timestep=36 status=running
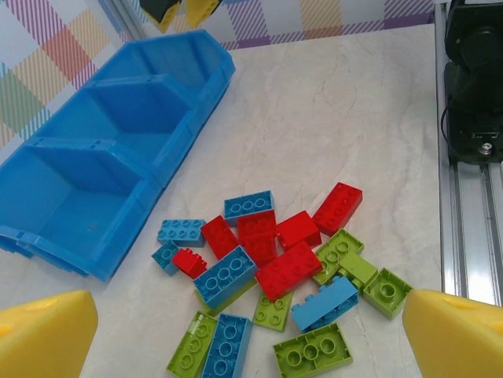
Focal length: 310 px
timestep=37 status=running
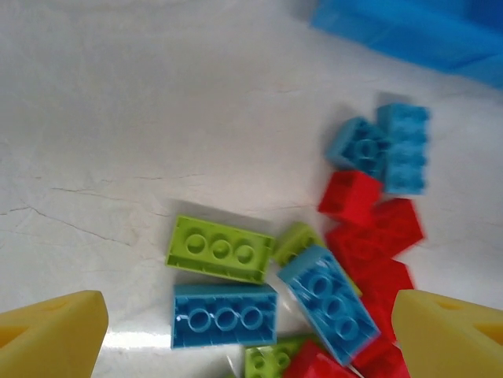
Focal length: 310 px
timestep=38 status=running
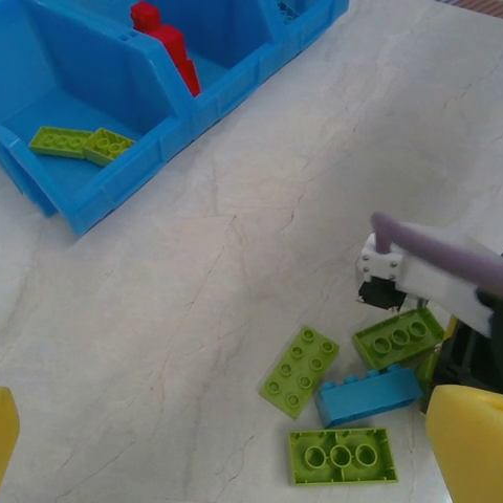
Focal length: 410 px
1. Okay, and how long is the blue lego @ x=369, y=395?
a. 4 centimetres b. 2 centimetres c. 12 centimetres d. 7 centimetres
d. 7 centimetres
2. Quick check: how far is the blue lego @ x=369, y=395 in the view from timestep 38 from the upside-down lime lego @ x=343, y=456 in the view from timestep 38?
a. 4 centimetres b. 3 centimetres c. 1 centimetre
a. 4 centimetres
